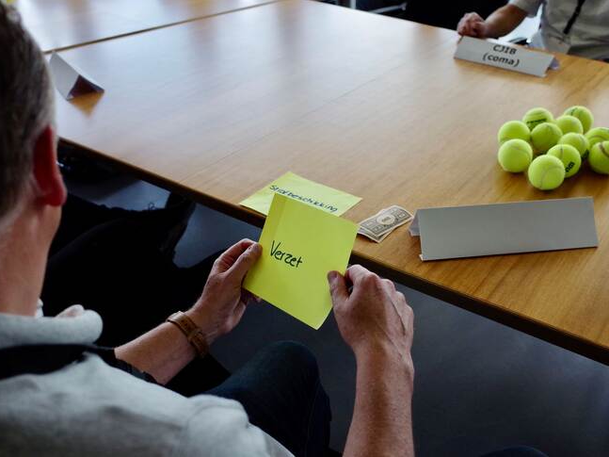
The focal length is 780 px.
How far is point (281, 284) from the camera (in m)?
1.169
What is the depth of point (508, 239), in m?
1.185
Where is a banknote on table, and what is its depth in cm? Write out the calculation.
Location: (384, 222)
Edges: (358, 233), (408, 211)
Size in the image = √((408 - 358)² + (233 - 211)²) = 55 px
Actual size ≈ 8.7 cm
Depth = focal length × actual size / size in the image = 780 × 8.7 / 55 = 123.4 cm
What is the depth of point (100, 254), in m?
1.426
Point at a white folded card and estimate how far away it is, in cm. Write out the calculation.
Location: (505, 228)
Edges: (409, 230), (594, 222)
Size in the image = √((594 - 409)² + (230 - 222)²) = 185 px
Actual size ≈ 28.1 cm
Depth = focal length × actual size / size in the image = 780 × 28.1 / 185 = 118.5 cm
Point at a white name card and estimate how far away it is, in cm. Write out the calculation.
Location: (504, 56)
Edges: (457, 46), (556, 66)
Size in the image = √((556 - 457)² + (66 - 46)²) = 101 px
Actual size ≈ 24.7 cm
Depth = focal length × actual size / size in the image = 780 × 24.7 / 101 = 190.8 cm
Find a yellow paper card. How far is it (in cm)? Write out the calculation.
Location: (300, 259)
Edges: (290, 314), (310, 206)
Size in the image = √((310 - 290)² + (314 - 206)²) = 110 px
Actual size ≈ 16.3 cm
Depth = focal length × actual size / size in the image = 780 × 16.3 / 110 = 115.6 cm
